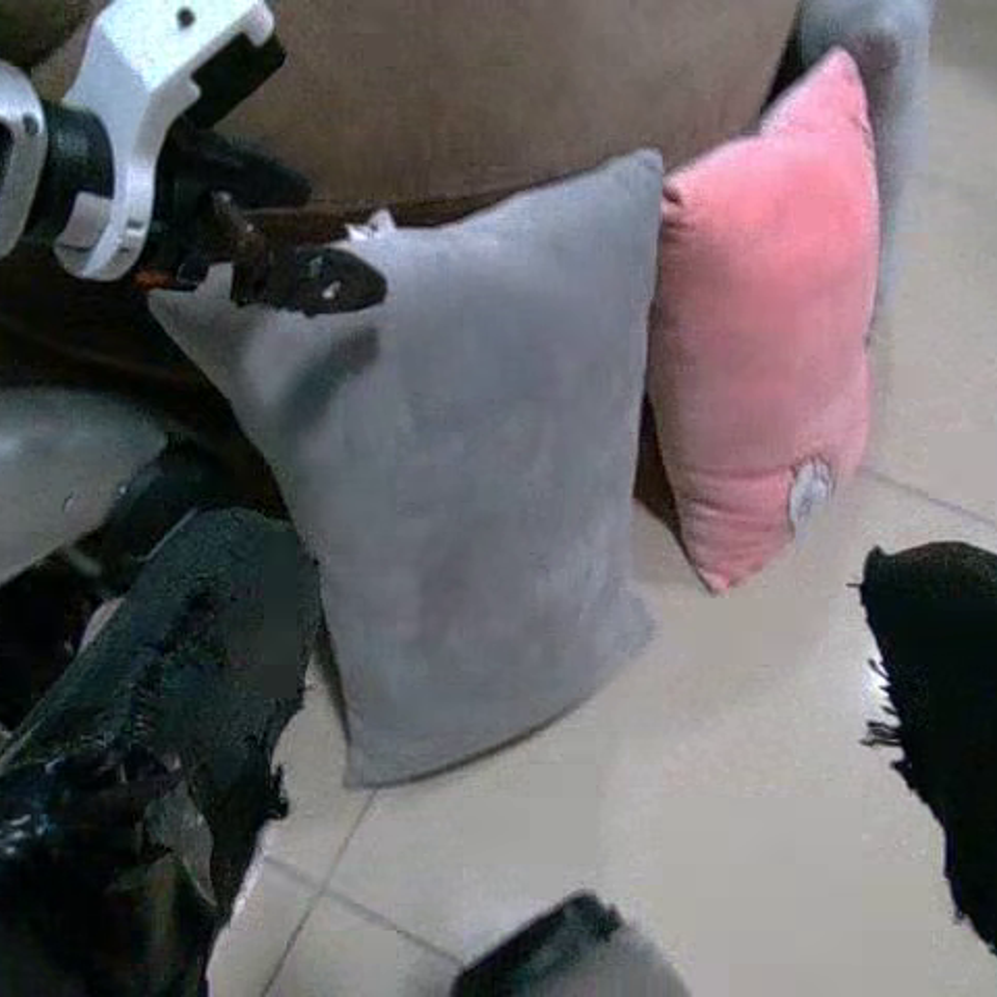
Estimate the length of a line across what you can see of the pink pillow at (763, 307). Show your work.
Actual size ≈ 37.8 cm
Opposite edges: (749, 575), (774, 111)
Apparent size = sqrt((774 - 749)^2 + (575 - 111)^2) = 465 px
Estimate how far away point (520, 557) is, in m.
0.528
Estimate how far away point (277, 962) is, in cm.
58.9
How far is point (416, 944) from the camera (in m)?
0.597
